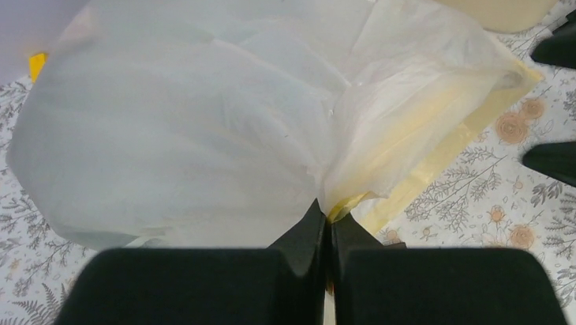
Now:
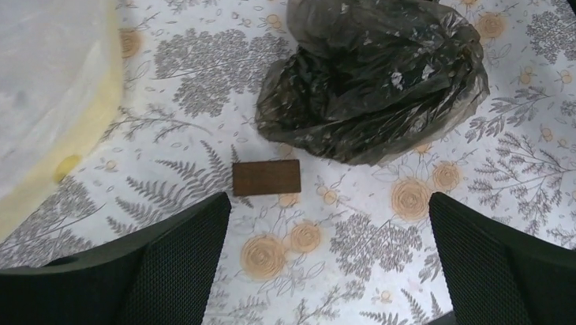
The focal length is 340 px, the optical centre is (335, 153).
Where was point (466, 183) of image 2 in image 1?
[540, 240]
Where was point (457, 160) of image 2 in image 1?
[528, 223]
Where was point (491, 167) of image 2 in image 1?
[559, 224]
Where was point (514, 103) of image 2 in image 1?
hidden
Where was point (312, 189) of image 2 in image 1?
hidden
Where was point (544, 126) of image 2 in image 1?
out of view
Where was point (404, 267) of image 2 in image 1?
hidden
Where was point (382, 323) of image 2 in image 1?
out of view
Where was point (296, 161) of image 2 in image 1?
[403, 244]
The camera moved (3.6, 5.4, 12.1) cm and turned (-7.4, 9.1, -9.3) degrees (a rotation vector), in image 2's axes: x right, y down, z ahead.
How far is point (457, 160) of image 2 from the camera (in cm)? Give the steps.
Match in image 1: (528, 223)
Lens distortion: small
With the camera's turn undone = (528, 223) rotated by (7.4, -9.1, 9.3) degrees = (450, 198)
Shift in y = 198 - 160 = 38 px
Pixels from centre = 198 - 153 = 45 px
Depth = (focal length · move down - pixels from centre · move ahead) / shift = (340 · 5.4 - 45 · 12.1) / 38 = (1836 - 544.5) / 38 = 1291.5 / 38 = 34.0 cm
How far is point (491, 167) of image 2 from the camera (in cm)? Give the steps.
Match in image 1: (559, 224)
Lens distortion: small
With the camera's turn undone = (559, 224) rotated by (7.4, -9.1, 9.3) degrees = (475, 203)
Shift in y = 203 - 167 = 36 px
Pixels from centre = 203 - 153 = 50 px
Depth = (focal length · move down - pixels from centre · move ahead) / shift = (340 · 5.4 - 50 · 12.1) / 36 = (1836 - 605) / 36 = 1231 / 36 = 34.2 cm
